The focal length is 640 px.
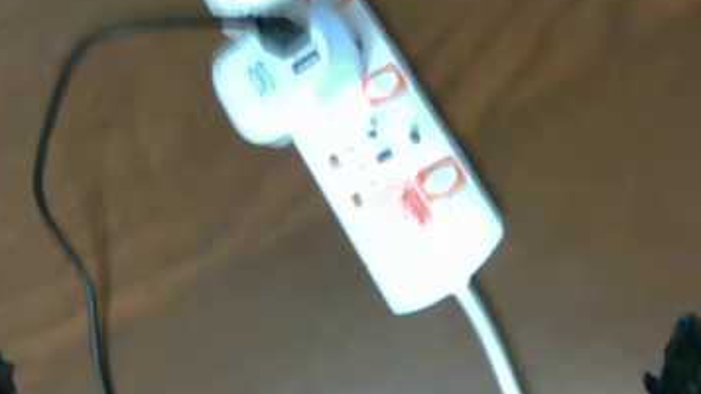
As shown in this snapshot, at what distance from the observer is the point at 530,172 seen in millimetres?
321

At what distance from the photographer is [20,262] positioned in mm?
376

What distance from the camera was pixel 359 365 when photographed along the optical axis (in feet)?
1.102

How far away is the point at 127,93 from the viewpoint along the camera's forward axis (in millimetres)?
365

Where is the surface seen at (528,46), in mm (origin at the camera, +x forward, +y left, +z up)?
(323, -89, 76)

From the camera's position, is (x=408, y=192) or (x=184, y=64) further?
(x=184, y=64)

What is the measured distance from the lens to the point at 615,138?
1.031ft

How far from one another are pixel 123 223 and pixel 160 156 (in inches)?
1.76

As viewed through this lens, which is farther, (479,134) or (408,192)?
(479,134)

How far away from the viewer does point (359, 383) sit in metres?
0.336

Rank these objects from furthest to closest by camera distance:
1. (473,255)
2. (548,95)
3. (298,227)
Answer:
(298,227) > (548,95) > (473,255)

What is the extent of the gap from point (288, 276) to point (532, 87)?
0.523 ft

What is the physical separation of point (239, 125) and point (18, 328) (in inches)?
7.95

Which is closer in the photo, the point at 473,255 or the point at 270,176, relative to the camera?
the point at 473,255

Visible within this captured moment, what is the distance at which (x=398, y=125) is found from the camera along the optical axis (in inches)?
12.25

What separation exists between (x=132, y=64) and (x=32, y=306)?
156 millimetres

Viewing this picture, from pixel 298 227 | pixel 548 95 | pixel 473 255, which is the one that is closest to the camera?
pixel 473 255

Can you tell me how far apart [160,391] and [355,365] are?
11.3 centimetres

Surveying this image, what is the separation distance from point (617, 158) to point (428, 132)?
9.2cm

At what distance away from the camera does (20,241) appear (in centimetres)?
37.7

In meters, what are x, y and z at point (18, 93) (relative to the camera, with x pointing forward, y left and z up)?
(0.379, 0.205, 0.064)

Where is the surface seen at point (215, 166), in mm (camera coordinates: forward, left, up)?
(354, 76, 17)

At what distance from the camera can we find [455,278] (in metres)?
0.302
